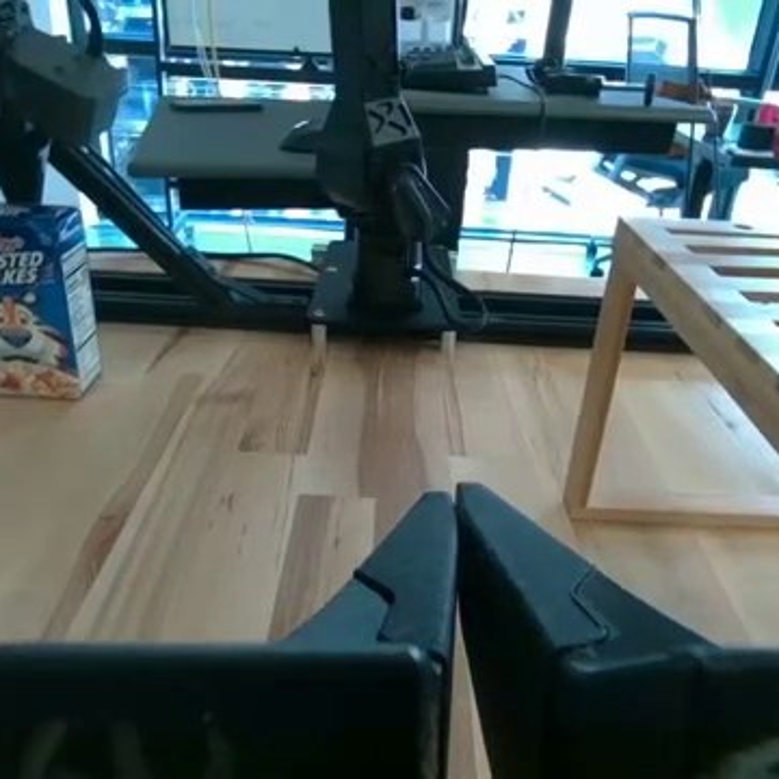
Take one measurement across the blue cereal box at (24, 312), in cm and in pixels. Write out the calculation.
Physical size ≈ 12.6 cm
Endpoints: (12, 206), (34, 395)
Size in the image = √((34 − 12)² + (395 − 206)²) = 190 px
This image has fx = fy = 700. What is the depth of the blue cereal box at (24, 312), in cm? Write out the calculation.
Distance from the camera = focal length × physical size ÷ size in the image = 700 × 12.6 ÷ 190 = 46.4 cm
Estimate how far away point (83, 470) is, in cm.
41.1
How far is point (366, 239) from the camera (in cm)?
57.3
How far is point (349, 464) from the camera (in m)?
0.434
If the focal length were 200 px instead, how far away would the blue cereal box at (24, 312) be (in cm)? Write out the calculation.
Distance from the camera = focal length × physical size ÷ size in the image = 200 × 12.6 ÷ 190 = 13.3 cm
